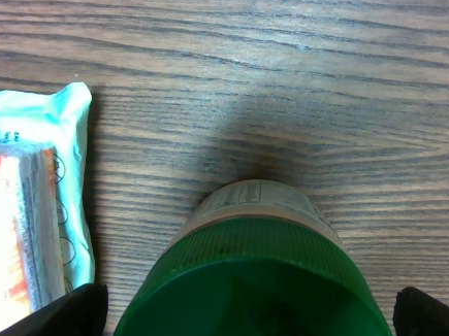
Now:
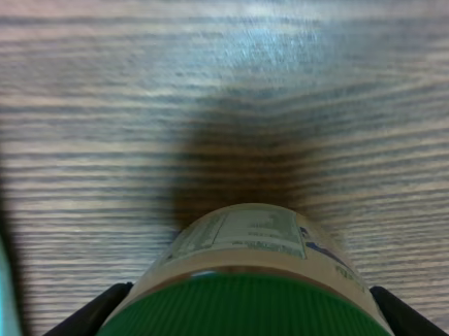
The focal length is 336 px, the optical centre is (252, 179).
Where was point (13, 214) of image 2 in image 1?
[103, 219]
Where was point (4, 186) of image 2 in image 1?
[100, 195]
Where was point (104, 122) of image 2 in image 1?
[187, 155]
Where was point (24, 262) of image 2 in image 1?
[105, 258]
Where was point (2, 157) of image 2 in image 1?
[102, 173]
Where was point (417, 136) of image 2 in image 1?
[432, 193]
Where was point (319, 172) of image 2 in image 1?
[351, 213]
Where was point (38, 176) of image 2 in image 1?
[128, 191]
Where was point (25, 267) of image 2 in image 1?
[106, 262]
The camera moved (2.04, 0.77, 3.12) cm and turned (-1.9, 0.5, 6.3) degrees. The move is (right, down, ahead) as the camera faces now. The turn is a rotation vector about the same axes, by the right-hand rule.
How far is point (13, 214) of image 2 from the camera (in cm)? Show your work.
In image 1: (103, 219)
Lens distortion: small
Without the rotation = (103, 219) rotated by (1.9, -0.5, -6.3) degrees = (105, 224)
Parallax in x = 105 - 13 = 92 px
Pixels from centre = 105 - 252 = -147 px
Depth = (focal length * move right - pixels from centre * move ahead) / parallax = (336 * 2.04 - (-147) * 3.12) / 92 = (685.44 - (-458.64)) / 92 = 1144.08 / 92 = 12.4 cm
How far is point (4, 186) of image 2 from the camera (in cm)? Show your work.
In image 1: (100, 195)
Lens distortion: small
Without the rotation = (100, 195) rotated by (1.9, -0.5, -6.3) degrees = (99, 201)
Parallax in x = 99 - 4 = 95 px
Pixels from centre = 99 - 252 = -153 px
Depth = (focal length * move right - pixels from centre * move ahead) / parallax = (336 * 2.04 - (-153) * 3.12) / 95 = (685.44 - (-477.36)) / 95 = 1162.8 / 95 = 12.2 cm
